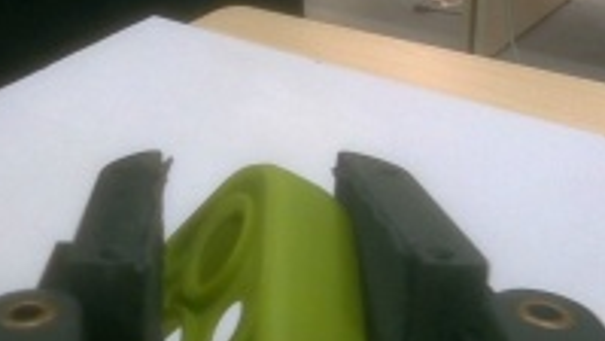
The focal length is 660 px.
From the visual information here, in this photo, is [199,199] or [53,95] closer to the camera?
[199,199]

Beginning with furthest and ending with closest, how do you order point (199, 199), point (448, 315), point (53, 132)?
1. point (53, 132)
2. point (199, 199)
3. point (448, 315)

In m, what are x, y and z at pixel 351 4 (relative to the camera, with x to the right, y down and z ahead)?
(0.159, -0.572, 2.331)

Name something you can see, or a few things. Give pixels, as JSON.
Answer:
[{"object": "case", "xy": [272, 330]}]

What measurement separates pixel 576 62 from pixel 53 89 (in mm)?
1640

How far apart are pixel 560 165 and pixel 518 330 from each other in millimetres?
321

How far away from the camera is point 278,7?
153.6 centimetres

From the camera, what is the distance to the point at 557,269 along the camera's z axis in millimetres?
309

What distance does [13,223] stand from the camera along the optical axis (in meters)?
0.356

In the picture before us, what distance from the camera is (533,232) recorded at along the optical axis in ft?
1.081

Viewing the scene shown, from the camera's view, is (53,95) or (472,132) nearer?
(472,132)

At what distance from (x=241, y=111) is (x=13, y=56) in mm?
871

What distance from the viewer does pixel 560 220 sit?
33.5 centimetres

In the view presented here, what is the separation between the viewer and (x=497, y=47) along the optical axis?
1.897 m

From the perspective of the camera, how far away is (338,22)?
220.8cm

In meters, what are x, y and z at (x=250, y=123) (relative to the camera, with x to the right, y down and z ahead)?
(-0.035, -0.031, 0.430)

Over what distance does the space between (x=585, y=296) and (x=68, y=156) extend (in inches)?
11.70

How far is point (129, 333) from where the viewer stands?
7.4cm
